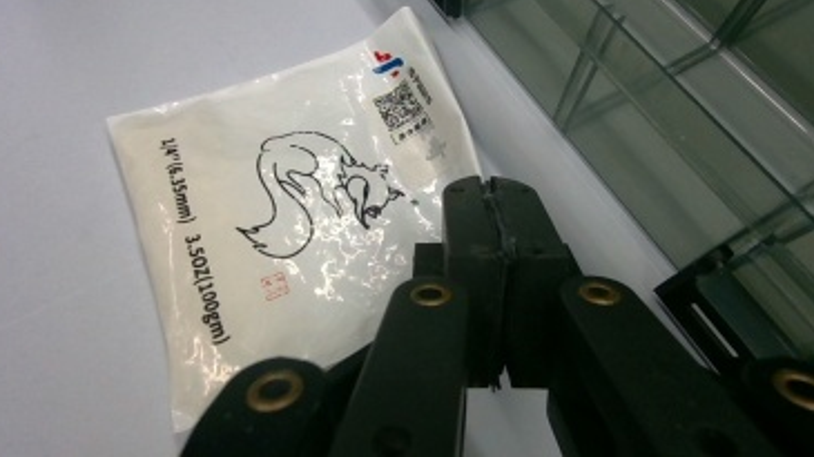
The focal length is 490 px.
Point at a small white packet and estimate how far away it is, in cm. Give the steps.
Position in the image: (288, 170)
Opposite edges: (151, 272), (472, 153)
Apparent span = √((472 − 151)² + (272 − 153)²) = 342 px
Physical span ≈ 7.8 cm
Distance = focal length × physical span ÷ apparent span = 490 × 7.8 ÷ 342 = 11.2 cm
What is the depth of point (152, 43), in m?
0.14
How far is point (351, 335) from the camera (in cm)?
10.4
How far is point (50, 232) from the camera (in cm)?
11.2
